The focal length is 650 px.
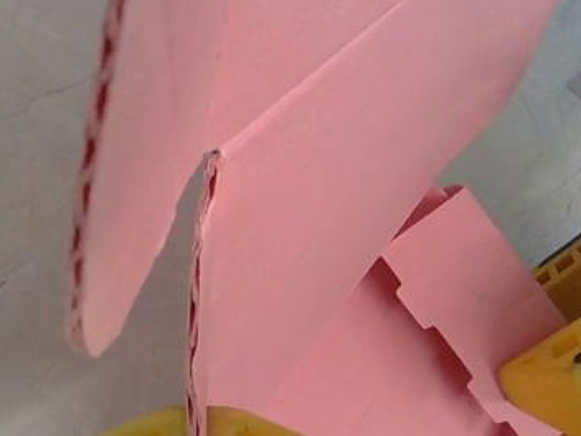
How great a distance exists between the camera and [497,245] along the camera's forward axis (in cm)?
24.3

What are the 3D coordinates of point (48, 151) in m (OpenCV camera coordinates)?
(-0.075, -0.021, 0.192)

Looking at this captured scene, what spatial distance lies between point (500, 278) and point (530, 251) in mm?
96

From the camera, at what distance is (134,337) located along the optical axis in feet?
0.630

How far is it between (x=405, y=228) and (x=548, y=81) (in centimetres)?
20.9

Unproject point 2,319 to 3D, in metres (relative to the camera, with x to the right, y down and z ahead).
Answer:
(-0.079, 0.028, 0.169)

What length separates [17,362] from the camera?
169 millimetres

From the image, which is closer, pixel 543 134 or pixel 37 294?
pixel 37 294

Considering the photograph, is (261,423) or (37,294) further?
(37,294)

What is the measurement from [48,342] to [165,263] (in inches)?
1.81

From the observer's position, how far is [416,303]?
237 millimetres

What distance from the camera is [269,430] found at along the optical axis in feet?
0.274

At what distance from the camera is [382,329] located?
24.6cm

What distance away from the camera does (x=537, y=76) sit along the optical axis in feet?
1.275

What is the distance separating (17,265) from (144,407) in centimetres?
5.6

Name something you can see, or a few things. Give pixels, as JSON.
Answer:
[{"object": "paper box", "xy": [334, 136]}]

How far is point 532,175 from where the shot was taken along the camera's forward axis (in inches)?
13.89
